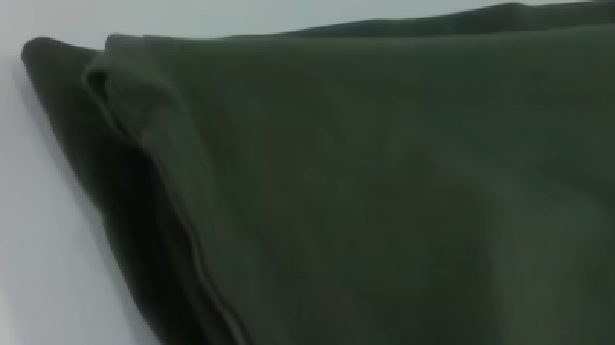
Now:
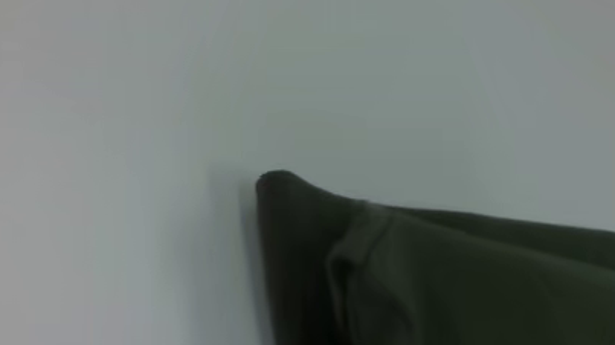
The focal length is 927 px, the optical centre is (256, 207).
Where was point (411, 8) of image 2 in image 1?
out of view
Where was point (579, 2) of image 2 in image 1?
out of view
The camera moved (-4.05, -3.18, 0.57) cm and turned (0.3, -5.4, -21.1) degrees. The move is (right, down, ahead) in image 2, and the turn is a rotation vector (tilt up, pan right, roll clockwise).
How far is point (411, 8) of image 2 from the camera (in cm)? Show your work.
In image 1: out of view, so can't triangulate
Estimated depth ≈ 34.2 cm
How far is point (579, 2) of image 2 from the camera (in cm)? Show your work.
In image 1: out of view, so can't triangulate
Estimated depth ≈ 39.8 cm
